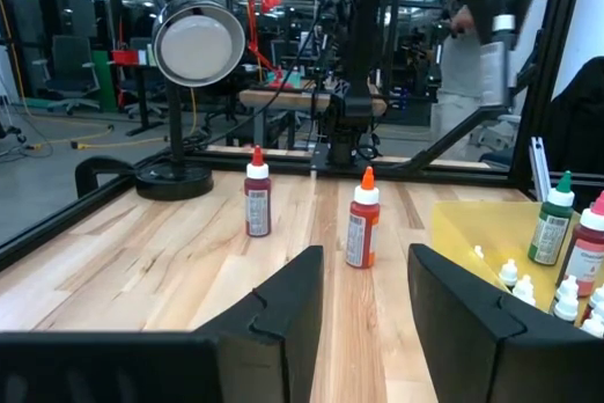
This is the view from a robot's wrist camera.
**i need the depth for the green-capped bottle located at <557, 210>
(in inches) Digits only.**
18.0

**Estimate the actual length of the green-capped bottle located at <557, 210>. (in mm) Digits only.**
122

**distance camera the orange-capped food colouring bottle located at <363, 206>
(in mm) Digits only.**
422

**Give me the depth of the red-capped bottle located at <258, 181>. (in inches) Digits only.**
18.9

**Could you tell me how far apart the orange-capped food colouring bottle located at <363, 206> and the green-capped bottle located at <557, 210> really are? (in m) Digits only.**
0.242

